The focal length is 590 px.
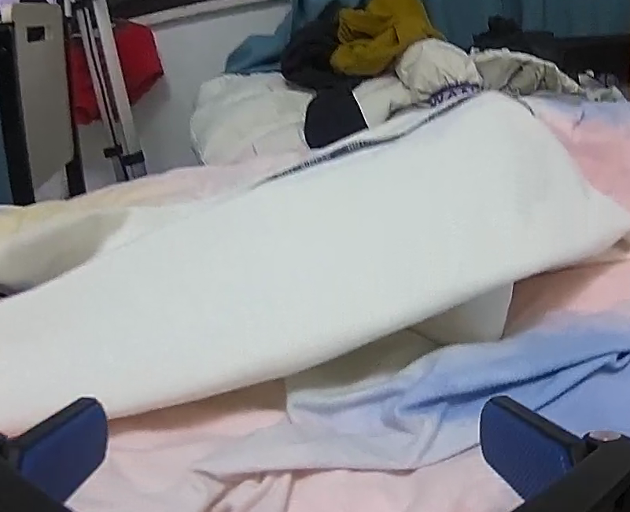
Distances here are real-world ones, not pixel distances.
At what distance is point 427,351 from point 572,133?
1.167ft

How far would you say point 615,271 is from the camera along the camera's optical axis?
37.8 cm

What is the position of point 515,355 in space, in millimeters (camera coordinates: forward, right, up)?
(311, 112, -55)

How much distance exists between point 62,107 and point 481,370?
122.6cm

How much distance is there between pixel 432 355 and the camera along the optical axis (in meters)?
0.33

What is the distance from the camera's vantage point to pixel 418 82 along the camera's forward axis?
45.66 inches

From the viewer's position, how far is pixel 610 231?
0.35 m

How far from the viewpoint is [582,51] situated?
1.57m

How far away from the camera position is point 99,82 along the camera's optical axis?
1423 mm

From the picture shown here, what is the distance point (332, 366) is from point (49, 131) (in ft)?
3.47

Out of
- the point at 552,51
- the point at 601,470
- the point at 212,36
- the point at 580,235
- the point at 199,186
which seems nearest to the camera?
the point at 601,470

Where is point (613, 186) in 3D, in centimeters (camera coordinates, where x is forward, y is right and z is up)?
(47.1, 26.5, 6.2)

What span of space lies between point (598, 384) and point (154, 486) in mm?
232

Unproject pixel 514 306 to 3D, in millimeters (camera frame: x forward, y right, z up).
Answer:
(370, 131, -32)

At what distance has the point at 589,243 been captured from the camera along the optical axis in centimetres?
34.0

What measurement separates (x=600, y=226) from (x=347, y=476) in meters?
0.23

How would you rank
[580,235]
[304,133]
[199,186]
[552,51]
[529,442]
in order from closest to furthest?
[529,442] < [580,235] < [199,186] < [304,133] < [552,51]

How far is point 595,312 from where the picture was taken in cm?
34.3

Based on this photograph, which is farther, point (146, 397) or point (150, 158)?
point (150, 158)

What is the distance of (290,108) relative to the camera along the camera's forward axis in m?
1.25

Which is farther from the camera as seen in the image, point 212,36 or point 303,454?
point 212,36

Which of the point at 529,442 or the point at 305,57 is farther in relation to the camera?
the point at 305,57

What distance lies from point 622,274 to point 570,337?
0.09 m
